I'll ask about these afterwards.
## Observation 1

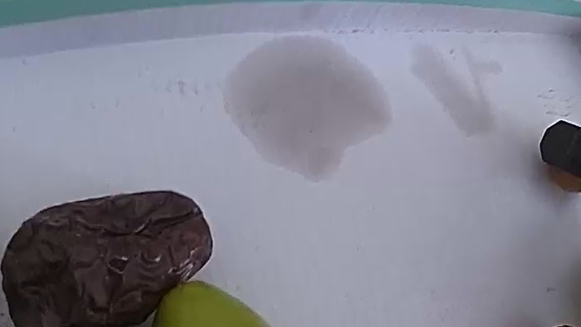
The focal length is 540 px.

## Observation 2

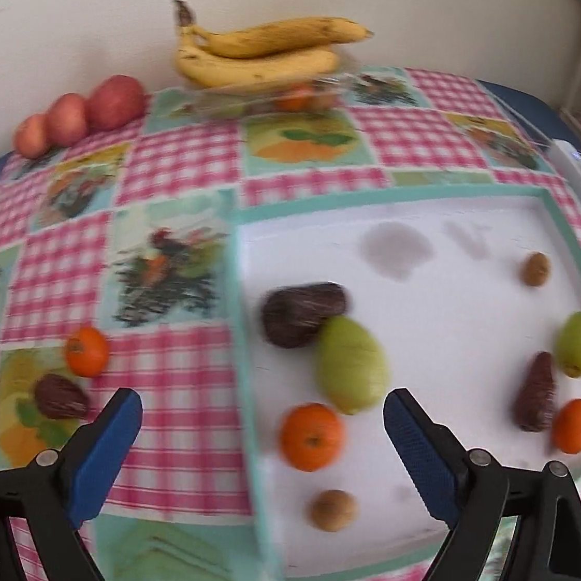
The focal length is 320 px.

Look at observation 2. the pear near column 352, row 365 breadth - 3.7 cm.
